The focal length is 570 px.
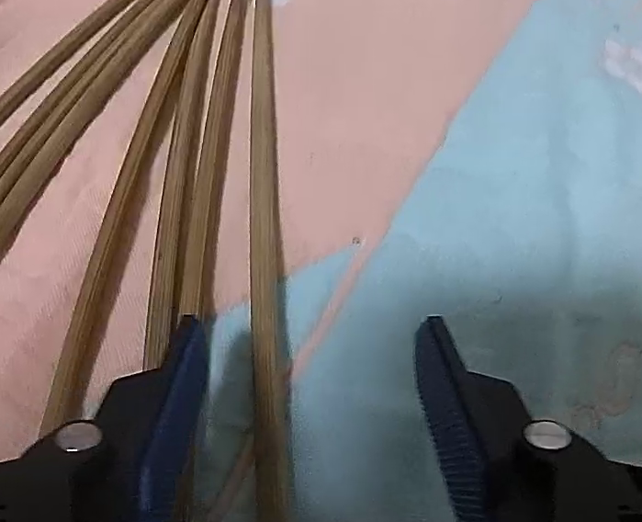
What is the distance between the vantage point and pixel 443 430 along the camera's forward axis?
10.0cm

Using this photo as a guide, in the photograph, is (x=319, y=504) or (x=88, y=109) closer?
(x=319, y=504)

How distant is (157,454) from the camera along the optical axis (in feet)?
0.266

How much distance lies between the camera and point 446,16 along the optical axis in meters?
0.233

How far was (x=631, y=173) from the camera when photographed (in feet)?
0.599

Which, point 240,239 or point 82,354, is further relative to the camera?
point 240,239

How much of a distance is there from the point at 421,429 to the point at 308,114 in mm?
114

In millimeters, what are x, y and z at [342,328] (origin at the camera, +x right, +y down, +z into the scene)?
(6, 18, 150)

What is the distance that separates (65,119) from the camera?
0.184m

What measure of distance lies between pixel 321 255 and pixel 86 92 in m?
0.111

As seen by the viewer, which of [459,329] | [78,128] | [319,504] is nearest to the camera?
[319,504]

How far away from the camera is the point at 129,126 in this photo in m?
0.188

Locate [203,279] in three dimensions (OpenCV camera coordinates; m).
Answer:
(-0.033, 0.006, 0.156)

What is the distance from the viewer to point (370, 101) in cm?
19.9

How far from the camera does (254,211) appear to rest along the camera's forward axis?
0.168m

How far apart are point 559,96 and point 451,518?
163 mm

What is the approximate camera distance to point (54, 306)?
0.488 ft

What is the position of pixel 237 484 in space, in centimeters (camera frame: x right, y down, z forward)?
(-1.9, 5.4, 12.6)

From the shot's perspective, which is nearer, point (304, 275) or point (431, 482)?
point (431, 482)

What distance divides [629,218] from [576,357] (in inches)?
2.31

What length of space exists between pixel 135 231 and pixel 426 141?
0.101m

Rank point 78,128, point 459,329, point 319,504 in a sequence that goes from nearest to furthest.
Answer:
point 319,504
point 459,329
point 78,128

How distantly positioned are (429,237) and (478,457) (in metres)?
0.095
